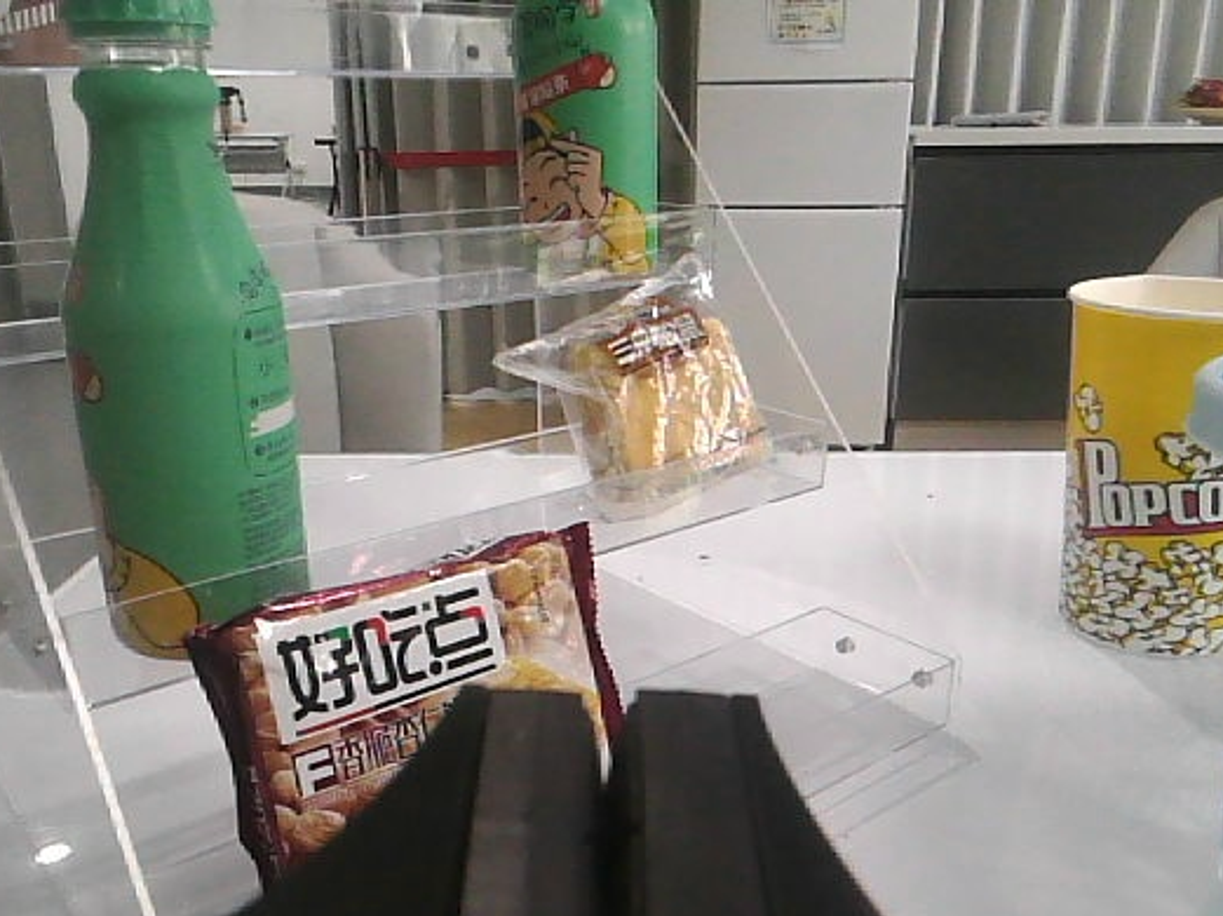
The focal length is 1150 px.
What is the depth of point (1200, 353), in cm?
52.5
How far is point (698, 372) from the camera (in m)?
0.509
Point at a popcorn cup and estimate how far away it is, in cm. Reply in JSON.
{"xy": [1170, 459], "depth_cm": 54.9}
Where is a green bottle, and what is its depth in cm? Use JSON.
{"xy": [181, 351], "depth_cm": 34.4}
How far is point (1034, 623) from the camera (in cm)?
63.0
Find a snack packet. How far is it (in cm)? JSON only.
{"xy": [407, 696], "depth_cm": 36.3}
